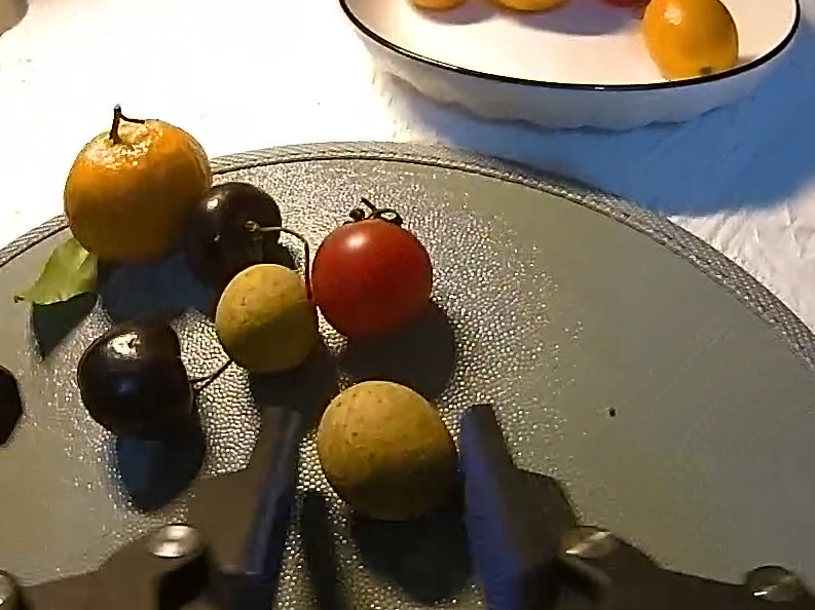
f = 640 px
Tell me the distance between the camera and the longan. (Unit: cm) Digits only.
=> 10.9
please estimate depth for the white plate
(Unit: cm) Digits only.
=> 17.0
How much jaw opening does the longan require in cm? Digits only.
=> 2.4
